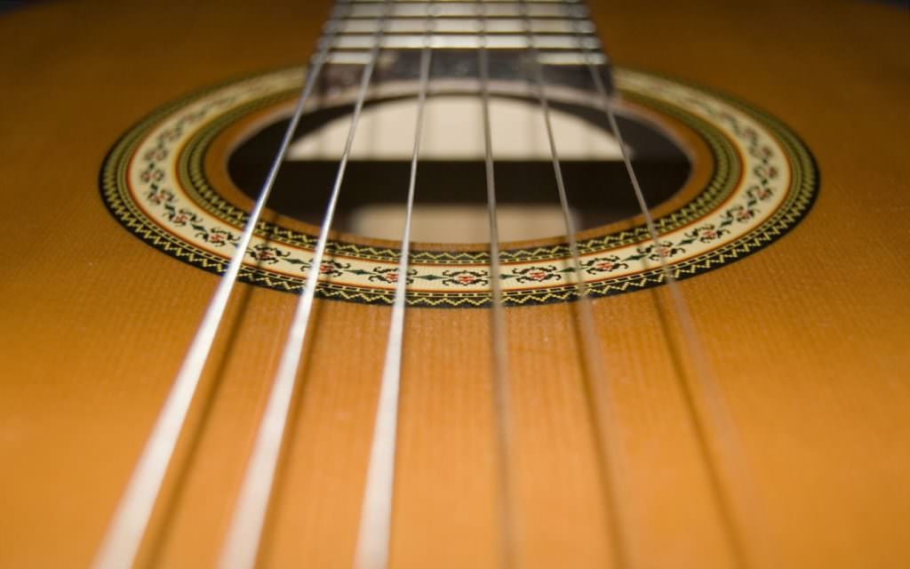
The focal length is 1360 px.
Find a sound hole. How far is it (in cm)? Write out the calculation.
Location: (461, 168)
Opposite edges: (228, 168), (690, 168)
Apparent size = 690 - 228 = 462 px
Physical size ≈ 8.6 cm
Distance from the camera = focal length * physical size / apparent size = 1360 * 8.6 / 462 = 25.3 cm
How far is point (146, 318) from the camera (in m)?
0.194
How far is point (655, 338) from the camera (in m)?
0.191
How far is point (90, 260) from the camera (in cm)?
20.9
